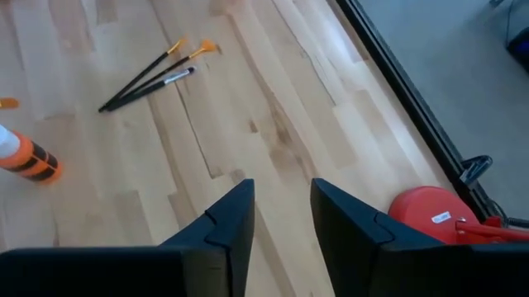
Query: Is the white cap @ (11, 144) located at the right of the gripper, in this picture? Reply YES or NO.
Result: NO
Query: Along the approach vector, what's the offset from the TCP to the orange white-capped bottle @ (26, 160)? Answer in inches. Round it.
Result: 5 in more.
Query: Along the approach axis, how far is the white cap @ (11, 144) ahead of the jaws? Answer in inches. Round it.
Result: Around 5 in to go.
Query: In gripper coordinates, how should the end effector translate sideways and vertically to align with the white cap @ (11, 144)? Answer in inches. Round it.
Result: Aligning the claw with the white cap @ (11, 144) in the gripper frame takes 9 in to the left and 1 in down.
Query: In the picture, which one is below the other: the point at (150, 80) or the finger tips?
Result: The finger tips appear below the point at (150, 80) in the picture.
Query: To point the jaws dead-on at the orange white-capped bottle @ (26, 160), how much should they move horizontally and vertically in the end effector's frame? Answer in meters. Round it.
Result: To line the gripper up with the orange white-capped bottle @ (26, 160) in its own frame, it should move 0.24 m to the left and 0.05 m down.
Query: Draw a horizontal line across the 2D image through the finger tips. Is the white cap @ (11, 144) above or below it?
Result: The white cap @ (11, 144) appears above the finger tips in the 2D image.
